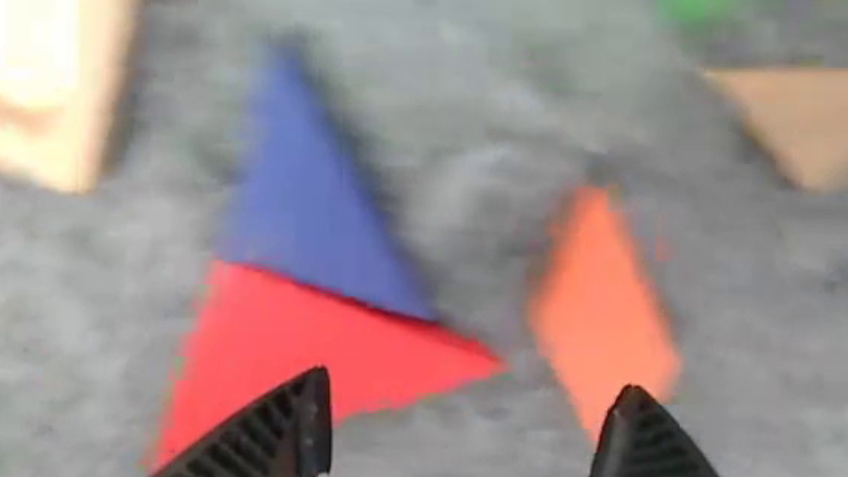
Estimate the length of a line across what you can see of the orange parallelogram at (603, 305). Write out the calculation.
Actual size ≈ 3.0 cm
Edges: (535, 336), (649, 286)
Apparent size = √((649 - 535)² + (336 - 286)²) = 124 px
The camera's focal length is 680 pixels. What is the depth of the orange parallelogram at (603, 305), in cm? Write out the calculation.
Depth = focal length × actual size / apparent size = 680 × 3.0 / 124 = 16.5 cm
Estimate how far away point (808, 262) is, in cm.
16.1
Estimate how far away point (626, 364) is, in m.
0.174
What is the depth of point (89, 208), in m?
0.161
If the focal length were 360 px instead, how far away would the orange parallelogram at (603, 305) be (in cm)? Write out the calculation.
Depth = focal length × actual size / apparent size = 360 × 3.0 / 124 = 8.7 cm
